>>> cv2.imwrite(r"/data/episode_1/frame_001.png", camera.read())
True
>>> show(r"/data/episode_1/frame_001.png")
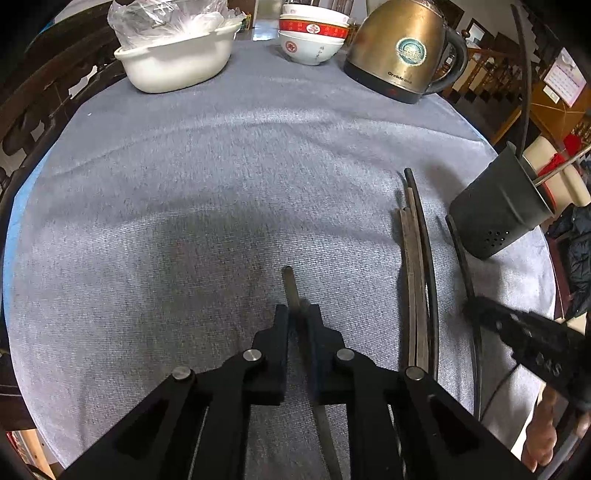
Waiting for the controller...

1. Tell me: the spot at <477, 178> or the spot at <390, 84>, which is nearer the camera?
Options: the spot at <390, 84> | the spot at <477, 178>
the spot at <477, 178>
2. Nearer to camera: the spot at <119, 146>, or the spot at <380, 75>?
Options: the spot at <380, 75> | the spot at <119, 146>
the spot at <119, 146>
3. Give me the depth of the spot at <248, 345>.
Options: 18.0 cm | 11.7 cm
11.7 cm
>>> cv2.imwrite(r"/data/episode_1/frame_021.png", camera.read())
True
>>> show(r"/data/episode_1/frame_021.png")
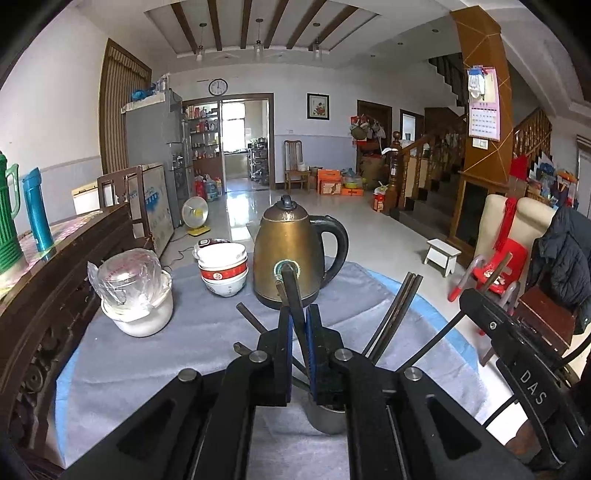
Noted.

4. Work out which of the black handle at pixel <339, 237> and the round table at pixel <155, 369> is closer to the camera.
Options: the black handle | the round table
the round table
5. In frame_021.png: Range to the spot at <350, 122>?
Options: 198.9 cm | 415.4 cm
415.4 cm
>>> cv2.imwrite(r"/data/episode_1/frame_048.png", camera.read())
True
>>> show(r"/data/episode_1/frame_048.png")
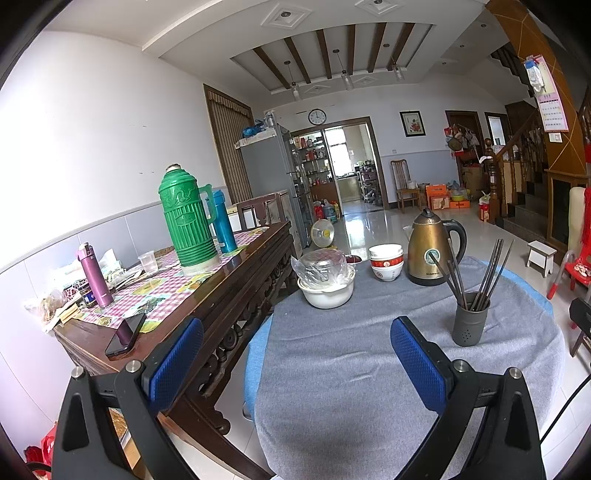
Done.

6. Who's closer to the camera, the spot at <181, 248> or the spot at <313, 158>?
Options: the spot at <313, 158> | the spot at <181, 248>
the spot at <181, 248>
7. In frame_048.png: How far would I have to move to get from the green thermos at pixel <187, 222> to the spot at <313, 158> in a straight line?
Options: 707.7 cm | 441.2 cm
441.2 cm
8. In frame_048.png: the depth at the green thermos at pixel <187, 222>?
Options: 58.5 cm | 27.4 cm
58.5 cm
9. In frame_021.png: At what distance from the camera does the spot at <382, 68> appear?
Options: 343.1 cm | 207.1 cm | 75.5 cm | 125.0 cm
343.1 cm
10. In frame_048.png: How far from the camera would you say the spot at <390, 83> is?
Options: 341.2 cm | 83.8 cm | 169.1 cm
341.2 cm
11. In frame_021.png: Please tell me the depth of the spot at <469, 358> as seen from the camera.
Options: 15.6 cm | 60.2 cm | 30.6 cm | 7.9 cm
30.6 cm
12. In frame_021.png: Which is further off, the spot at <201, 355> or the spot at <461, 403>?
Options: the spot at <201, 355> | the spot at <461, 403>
the spot at <201, 355>
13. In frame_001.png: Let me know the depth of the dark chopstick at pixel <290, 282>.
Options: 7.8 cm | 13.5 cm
13.5 cm
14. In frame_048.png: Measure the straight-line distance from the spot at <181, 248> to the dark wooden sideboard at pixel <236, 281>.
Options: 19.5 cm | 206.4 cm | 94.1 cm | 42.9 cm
19.5 cm
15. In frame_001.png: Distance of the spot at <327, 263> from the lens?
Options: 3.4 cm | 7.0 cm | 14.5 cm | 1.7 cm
14.5 cm
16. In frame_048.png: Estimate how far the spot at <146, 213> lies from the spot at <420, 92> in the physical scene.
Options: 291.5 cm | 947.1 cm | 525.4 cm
525.4 cm
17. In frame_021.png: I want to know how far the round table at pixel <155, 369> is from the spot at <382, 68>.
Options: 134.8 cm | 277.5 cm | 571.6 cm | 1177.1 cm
571.6 cm
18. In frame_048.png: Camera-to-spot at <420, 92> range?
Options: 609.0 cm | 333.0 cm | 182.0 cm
333.0 cm
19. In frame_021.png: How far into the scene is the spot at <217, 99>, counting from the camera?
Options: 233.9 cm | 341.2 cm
341.2 cm
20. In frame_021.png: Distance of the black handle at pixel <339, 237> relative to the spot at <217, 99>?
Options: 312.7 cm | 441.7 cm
441.7 cm
